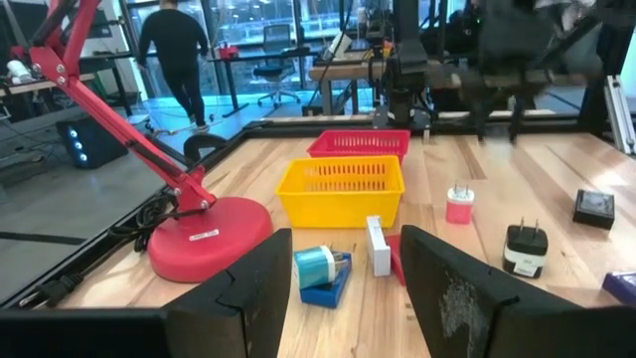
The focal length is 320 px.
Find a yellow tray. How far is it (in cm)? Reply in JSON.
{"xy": [328, 205], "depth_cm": 38.3}
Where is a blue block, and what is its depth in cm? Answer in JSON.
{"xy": [323, 294], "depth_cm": 29.0}
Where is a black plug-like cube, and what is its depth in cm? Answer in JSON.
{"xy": [594, 203], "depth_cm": 37.4}
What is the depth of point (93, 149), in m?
3.34
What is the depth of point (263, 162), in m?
0.64
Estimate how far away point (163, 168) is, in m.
0.37
